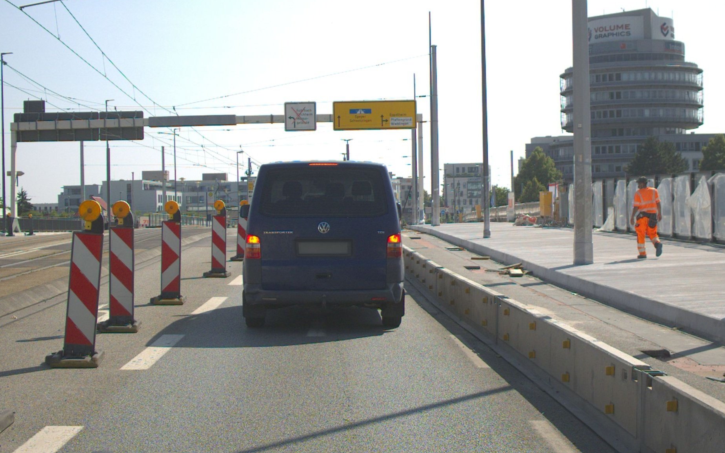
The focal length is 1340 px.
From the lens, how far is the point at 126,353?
1292 centimetres

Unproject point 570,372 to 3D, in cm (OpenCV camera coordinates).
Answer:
(157, 110, 1019)

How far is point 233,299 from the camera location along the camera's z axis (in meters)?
20.4

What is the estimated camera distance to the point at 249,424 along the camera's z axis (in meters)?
9.17

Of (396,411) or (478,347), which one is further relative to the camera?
(478,347)

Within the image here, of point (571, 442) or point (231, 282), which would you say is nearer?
point (571, 442)

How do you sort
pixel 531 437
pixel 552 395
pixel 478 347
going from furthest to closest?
pixel 478 347 > pixel 552 395 > pixel 531 437

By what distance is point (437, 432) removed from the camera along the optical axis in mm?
8785

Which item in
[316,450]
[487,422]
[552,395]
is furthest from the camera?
[552,395]

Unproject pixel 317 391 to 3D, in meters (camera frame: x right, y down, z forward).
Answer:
(-0.36, 1.29, 10.62)

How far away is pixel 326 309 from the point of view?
1478cm

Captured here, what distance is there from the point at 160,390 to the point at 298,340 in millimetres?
3999

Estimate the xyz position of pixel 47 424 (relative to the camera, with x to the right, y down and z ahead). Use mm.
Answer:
(-2139, 1336, 9129)

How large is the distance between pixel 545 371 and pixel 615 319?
7.39 metres

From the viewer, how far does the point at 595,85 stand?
2688 cm

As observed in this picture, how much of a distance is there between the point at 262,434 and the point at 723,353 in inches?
281

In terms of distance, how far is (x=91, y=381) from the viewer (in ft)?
39.0

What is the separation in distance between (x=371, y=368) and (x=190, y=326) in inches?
175

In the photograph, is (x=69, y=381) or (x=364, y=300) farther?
(x=364, y=300)

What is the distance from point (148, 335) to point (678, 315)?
22.3 feet

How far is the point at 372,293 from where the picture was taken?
14.9 metres

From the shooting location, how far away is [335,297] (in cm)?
1478

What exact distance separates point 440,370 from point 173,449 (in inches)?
165
